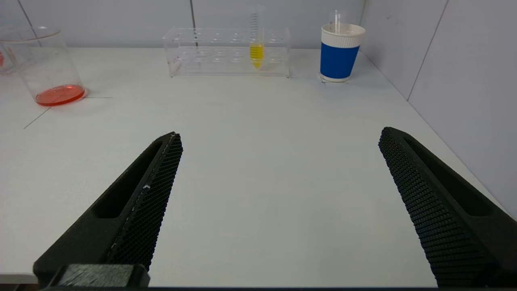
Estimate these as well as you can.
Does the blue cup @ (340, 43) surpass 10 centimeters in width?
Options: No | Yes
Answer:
No
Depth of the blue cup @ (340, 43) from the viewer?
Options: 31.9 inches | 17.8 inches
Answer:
17.8 inches
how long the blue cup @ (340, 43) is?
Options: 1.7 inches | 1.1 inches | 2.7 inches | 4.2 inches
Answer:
4.2 inches
